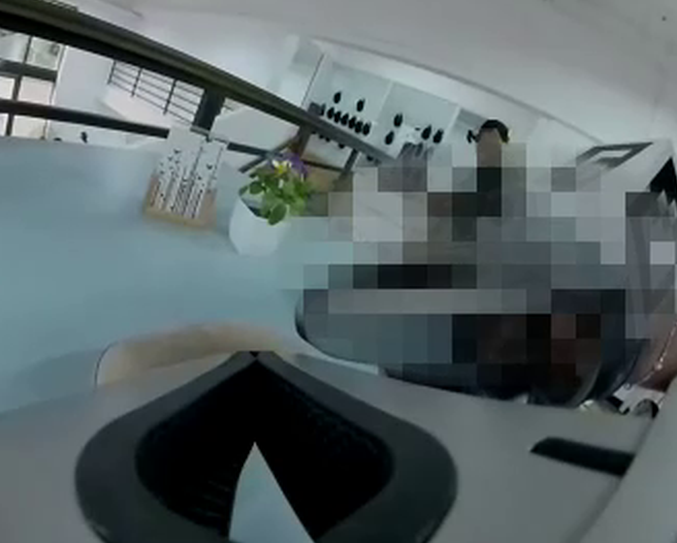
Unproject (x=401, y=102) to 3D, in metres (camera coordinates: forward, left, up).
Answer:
(4.513, -1.107, 2.582)

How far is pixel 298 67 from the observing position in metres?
4.268

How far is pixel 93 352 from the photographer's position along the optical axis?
0.613 feet

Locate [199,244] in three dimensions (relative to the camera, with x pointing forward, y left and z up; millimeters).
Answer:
(398, 189, 32)

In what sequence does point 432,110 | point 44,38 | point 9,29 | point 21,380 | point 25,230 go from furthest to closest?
point 432,110 > point 44,38 > point 9,29 > point 25,230 > point 21,380

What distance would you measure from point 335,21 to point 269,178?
13.308 ft

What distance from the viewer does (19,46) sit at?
2486mm

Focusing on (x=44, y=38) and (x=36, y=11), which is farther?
(x=44, y=38)

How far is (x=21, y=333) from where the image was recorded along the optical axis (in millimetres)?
152

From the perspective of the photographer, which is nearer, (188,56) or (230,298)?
(230,298)

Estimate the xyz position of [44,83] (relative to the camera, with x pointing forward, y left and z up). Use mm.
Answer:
(3191, 5111, 3175)

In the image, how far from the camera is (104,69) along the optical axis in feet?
12.177

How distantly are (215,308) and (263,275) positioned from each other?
0.389 feet

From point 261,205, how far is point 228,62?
4909 mm

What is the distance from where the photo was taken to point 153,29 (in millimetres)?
3829

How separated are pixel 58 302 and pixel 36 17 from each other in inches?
23.15

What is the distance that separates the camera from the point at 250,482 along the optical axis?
19.0 cm

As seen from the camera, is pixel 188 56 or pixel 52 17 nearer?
pixel 52 17

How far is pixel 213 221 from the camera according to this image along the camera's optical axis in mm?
481

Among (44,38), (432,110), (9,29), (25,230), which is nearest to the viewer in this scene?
(25,230)

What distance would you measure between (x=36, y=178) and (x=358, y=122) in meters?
5.277

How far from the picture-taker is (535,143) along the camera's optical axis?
3113 mm

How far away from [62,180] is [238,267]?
11.61 inches
